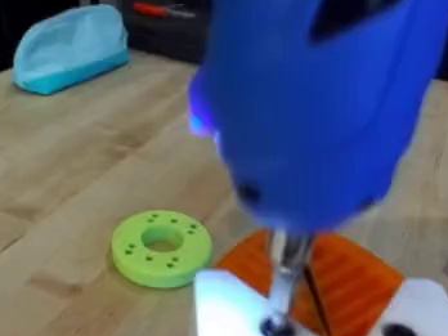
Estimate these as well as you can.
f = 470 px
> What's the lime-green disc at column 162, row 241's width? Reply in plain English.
Around 8 cm, I'd say.
